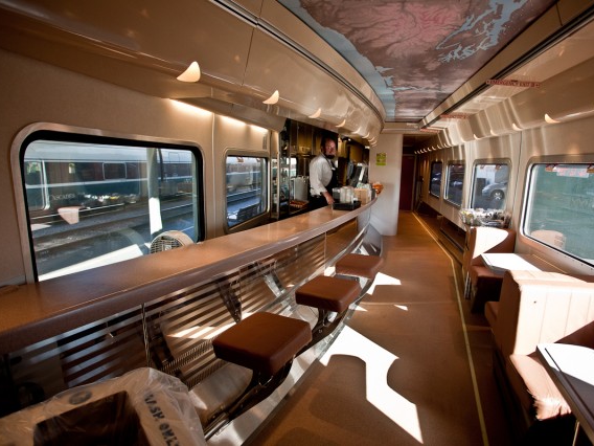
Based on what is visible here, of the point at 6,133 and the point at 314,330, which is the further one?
the point at 314,330

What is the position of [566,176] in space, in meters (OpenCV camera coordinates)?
(3.25, -0.56, 3.70)

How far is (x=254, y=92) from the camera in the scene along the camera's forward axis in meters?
2.38

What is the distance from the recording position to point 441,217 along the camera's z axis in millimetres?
10409

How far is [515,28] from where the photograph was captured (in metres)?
2.34

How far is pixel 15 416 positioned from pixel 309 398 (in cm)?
204

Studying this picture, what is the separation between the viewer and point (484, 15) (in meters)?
2.14

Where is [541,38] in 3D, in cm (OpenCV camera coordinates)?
(174, -132, 220)

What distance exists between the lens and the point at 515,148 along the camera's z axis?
480 centimetres

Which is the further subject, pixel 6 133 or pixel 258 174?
pixel 258 174

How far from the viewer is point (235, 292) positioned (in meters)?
2.32

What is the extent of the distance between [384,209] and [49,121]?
773 cm

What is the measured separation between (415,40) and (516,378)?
2.75 meters

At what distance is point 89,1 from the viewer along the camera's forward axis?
1238 mm

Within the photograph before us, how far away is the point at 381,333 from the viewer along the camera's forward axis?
3.58 m

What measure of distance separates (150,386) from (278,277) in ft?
6.24

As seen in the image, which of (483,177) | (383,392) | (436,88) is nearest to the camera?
(383,392)

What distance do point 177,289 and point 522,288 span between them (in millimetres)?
2396

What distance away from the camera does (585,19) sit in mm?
1740

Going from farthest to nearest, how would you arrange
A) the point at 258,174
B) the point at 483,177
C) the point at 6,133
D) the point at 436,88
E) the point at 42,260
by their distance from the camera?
the point at 483,177 → the point at 258,174 → the point at 436,88 → the point at 42,260 → the point at 6,133

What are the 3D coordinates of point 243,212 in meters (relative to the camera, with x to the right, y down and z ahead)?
(-0.77, -0.16, 4.63)

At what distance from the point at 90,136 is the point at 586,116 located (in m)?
4.47

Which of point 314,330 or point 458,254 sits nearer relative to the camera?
point 314,330
